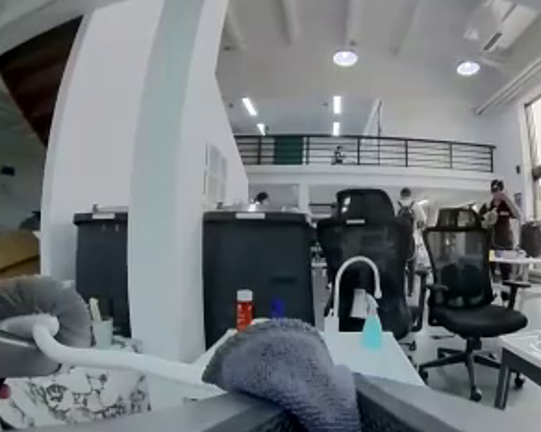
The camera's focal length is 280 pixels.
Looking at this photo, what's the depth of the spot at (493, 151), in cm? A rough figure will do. Roughly 530 cm from the viewpoint.
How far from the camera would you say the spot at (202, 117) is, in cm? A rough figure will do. About 126 cm.
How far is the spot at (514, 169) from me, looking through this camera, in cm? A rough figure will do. Close to 478 cm.
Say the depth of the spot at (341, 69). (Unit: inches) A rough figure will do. I'd say 230 in.
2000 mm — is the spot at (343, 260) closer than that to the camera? Yes.
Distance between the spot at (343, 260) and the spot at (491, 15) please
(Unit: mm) roughly 5798 mm
